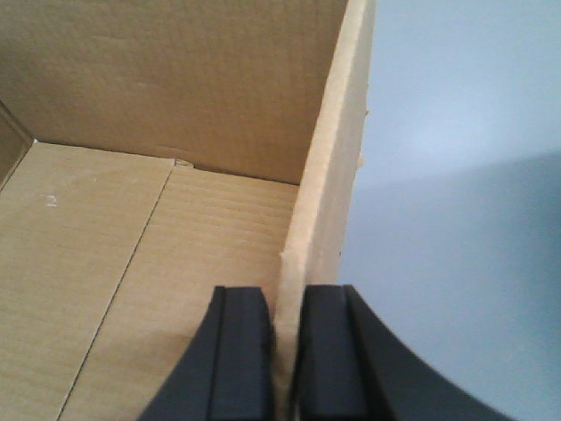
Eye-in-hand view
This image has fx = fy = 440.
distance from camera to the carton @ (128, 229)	34 centimeters.
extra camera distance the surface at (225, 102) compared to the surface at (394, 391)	22 centimeters.
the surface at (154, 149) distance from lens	36 centimeters.
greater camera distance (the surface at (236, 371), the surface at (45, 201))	The surface at (45, 201).
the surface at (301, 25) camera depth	22 centimeters.
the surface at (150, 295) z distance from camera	31 centimeters.
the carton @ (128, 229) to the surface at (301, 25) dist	20 centimeters.
